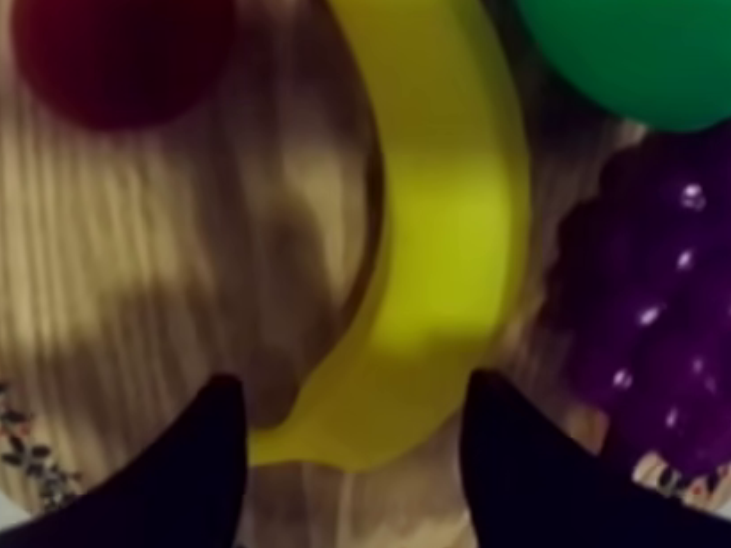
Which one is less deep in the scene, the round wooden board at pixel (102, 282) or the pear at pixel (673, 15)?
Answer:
The pear is nearer.
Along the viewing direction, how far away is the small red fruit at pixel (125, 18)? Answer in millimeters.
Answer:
123 mm from the camera.
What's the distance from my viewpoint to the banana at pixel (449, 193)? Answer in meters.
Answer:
0.140 m, roughly.
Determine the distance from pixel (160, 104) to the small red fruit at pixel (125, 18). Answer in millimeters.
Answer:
Around 21 mm, point to point.
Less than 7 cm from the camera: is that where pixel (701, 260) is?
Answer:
No
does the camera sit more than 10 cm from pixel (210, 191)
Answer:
Yes
